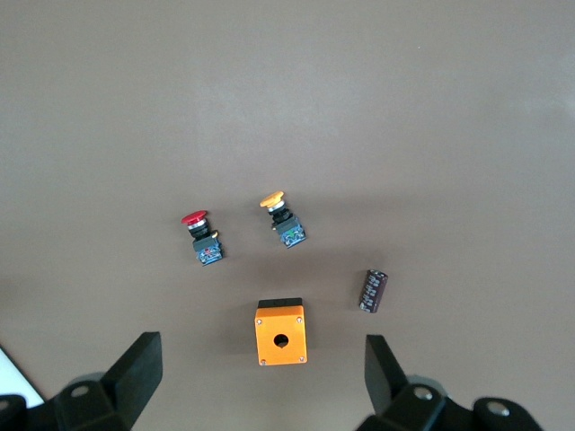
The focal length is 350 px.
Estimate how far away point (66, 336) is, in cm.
57.7
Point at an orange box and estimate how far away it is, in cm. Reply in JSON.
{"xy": [280, 318], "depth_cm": 50.4}
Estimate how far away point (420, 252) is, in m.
0.551
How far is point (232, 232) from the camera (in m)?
0.544
